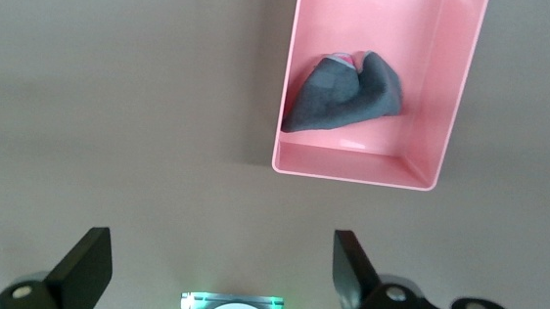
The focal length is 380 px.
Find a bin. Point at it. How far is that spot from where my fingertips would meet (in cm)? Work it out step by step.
Where the fingertips would meet: pixel (226, 239), depth ≈ 16.4 cm
Bin: pixel (459, 80), depth ≈ 50.6 cm
Forward = object depth − fingertip depth = 50.6 − 16.4 = 34.2 cm
Right of the fingertips ≈ 29.1 cm
Down from the fingertips ≈ -8.8 cm
Distance = √(forward² + right² + down²) = √(34.2² + 29.1² + (-8.8)²) = 45.8 cm
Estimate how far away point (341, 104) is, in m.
0.565
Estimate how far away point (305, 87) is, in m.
0.573
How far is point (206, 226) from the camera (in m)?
0.679
